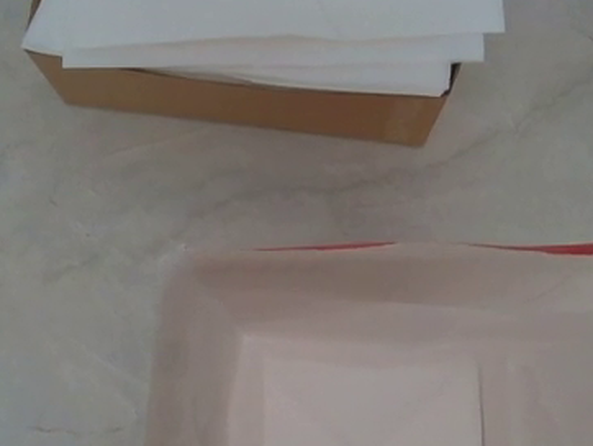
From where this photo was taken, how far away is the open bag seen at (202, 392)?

0.324 metres

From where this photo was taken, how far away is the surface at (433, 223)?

0.348 metres

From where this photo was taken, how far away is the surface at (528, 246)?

0.343 metres

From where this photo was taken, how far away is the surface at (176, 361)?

0.328 metres

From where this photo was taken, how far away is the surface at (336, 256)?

0.340 metres

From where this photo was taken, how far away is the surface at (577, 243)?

0.345 metres

